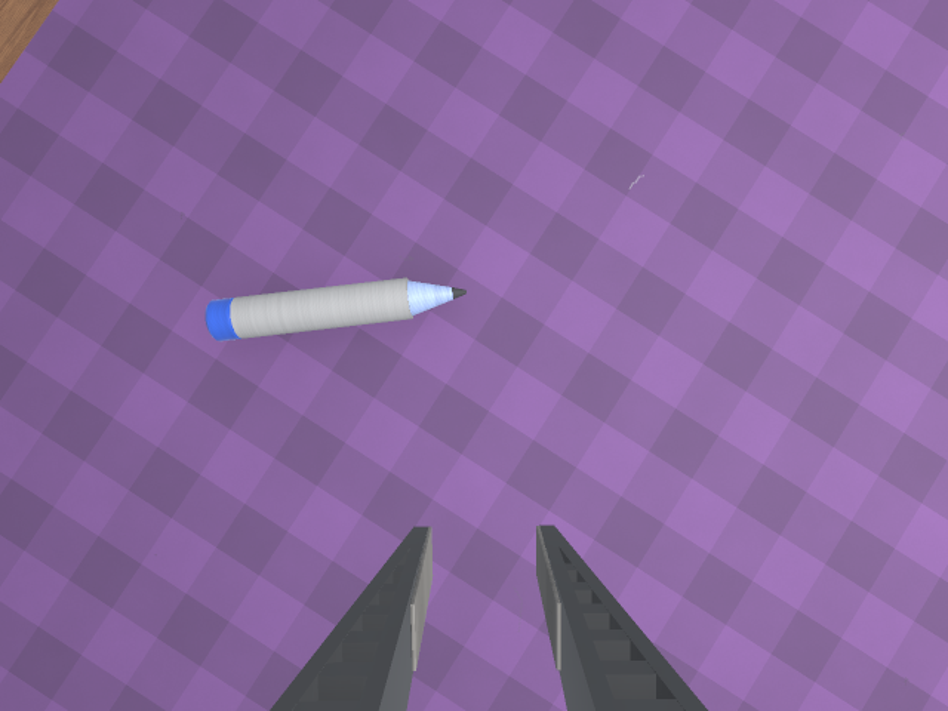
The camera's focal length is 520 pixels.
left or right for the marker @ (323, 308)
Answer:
Left for the marker @ (323, 308).
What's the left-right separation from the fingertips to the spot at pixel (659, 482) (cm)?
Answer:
It comes to 7.4 cm to the right.
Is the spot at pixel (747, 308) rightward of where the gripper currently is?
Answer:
Yes.
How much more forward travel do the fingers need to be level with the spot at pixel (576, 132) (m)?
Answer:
Close to 0.100 m.
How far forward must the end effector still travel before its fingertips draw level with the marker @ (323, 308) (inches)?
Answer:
Still 2.8 in.
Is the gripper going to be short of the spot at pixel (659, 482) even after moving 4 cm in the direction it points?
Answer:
Yes.
